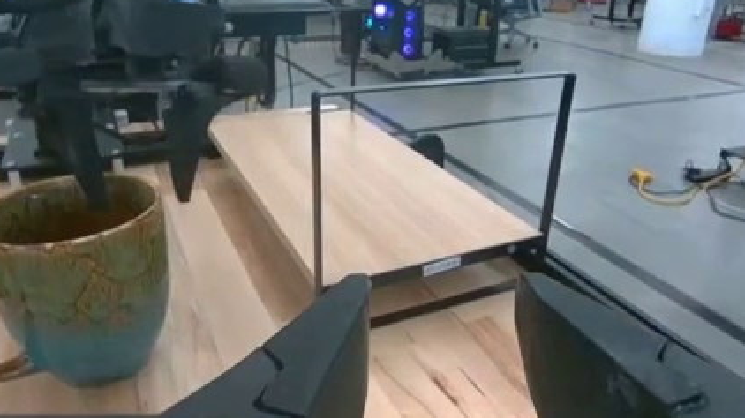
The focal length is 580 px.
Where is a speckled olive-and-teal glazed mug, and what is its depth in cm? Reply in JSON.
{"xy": [75, 277], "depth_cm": 31.0}
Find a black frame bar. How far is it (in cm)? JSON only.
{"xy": [530, 247], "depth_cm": 48.6}
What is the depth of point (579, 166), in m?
3.28
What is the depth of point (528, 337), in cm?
9.8
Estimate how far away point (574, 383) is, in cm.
8.0
